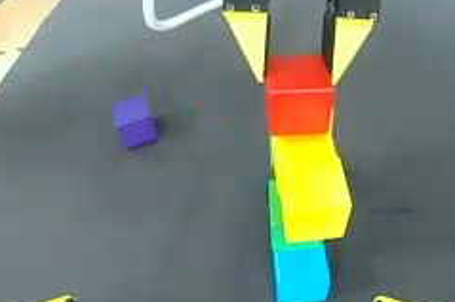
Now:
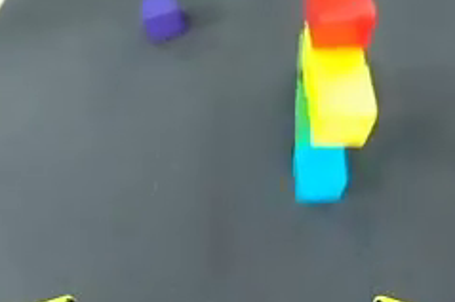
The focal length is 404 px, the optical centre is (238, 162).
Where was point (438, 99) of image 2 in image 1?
[424, 182]
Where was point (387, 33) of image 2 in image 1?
[364, 122]
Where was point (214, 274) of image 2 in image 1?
out of view
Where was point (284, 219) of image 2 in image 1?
out of view
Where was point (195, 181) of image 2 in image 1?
[170, 290]
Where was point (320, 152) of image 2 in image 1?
[298, 250]
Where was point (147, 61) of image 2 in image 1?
[121, 168]
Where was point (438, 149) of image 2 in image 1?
[429, 233]
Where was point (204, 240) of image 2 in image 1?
out of view
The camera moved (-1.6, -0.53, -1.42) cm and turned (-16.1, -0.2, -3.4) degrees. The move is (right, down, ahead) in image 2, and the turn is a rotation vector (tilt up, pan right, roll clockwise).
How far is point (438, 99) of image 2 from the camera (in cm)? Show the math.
In image 1: (424, 182)
Lens distortion: too large to triangulate
Depth ≈ 29.2 cm
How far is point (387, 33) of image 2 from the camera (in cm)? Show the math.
In image 1: (364, 122)
Lens distortion: too large to triangulate
Depth ≈ 32.4 cm
